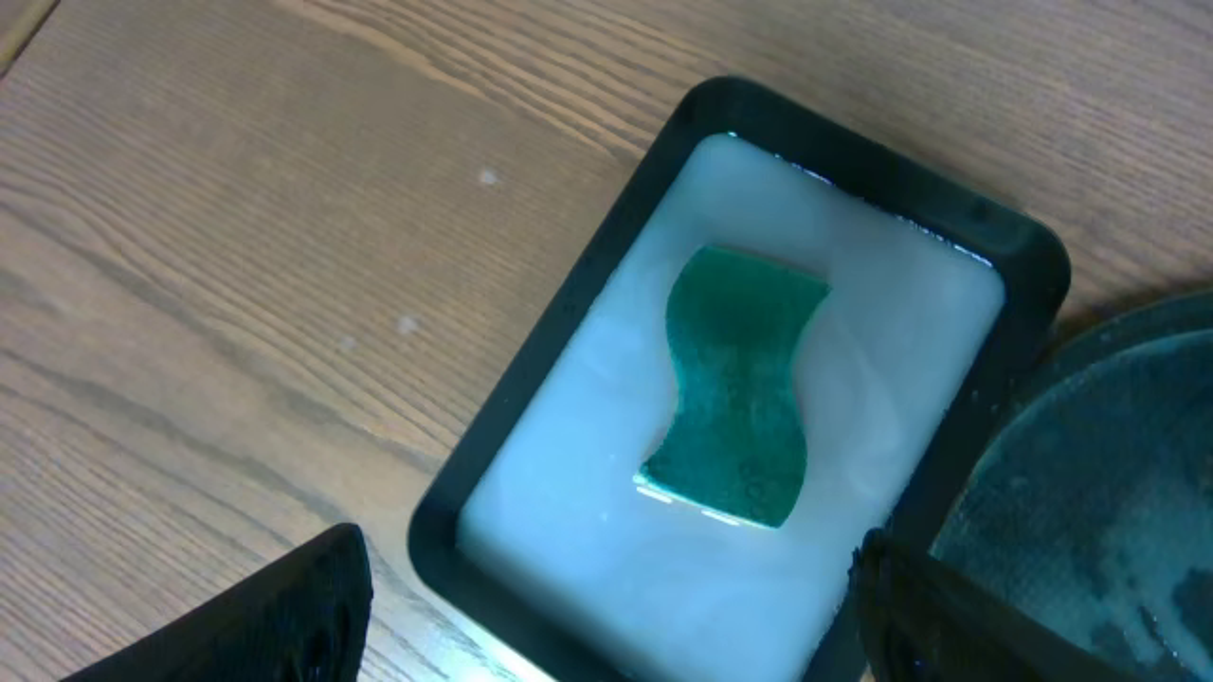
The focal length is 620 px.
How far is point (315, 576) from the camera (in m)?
0.079
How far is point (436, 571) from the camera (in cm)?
26.7
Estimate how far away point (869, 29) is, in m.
0.331
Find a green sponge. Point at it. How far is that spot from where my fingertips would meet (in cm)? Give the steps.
Where the fingertips would meet: pixel (606, 559), depth ≈ 9.5 cm
Green sponge: pixel (726, 463), depth ≈ 26.2 cm
Ahead = object depth − fingertip depth = 26.2 − 9.5 = 16.7 cm
Right of the fingertips ≈ 5.0 cm
Down from the fingertips ≈ 1.8 cm
Straight-line distance = √(ahead² + right² + down²) = √(16.7² + 5.0² + 1.8²) = 17.5 cm
